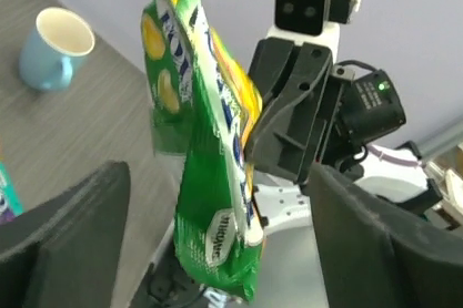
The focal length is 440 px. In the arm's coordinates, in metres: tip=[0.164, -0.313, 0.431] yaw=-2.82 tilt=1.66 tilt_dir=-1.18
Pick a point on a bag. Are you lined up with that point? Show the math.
Bag: pixel (199, 137)
Going straight down, the gripper lands at: (217, 171)
Gap right in the image ≈ -0.013 m
Gap up in the image ≈ 0.003 m
Image right, in the arm's axes = (cos(yaw), sin(yaw)) = (cos(-2.82), sin(-2.82)) = (-0.949, -0.316)
Image up, in the arm's axes = (-sin(yaw), cos(yaw)) = (0.316, -0.949)
Move = gap right × image right + gap up × image up = -0.013 × (-0.949, -0.316) + 0.003 × (0.316, -0.949) = (0.013, 0.001) m
New position = tip + move = (0.164, -0.313) + (0.013, 0.001) = (0.177, -0.312) m
Length of the move = √(0.013² + 0.001²) = 0.013 m
Lined up (within 0.02 m)? 0.013 < 0.02, so yes
